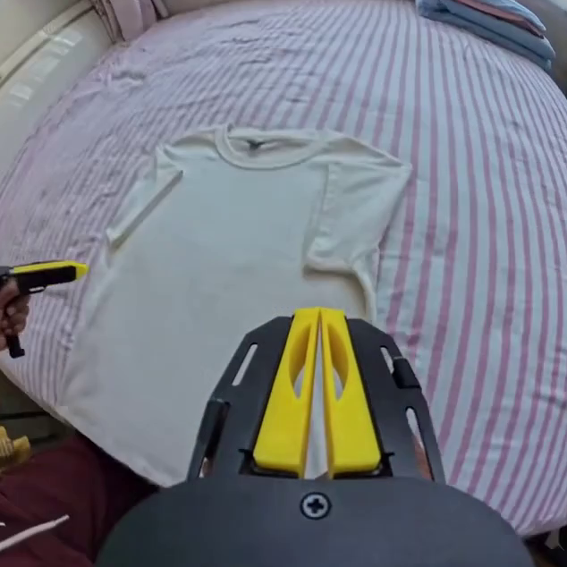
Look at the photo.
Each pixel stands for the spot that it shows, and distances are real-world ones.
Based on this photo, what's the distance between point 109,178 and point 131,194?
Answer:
~18.7 cm
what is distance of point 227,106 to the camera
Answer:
~62.0 cm
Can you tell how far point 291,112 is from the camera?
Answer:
~56.0 cm
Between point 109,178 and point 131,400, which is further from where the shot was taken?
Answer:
point 109,178
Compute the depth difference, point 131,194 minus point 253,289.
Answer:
~13.9 cm
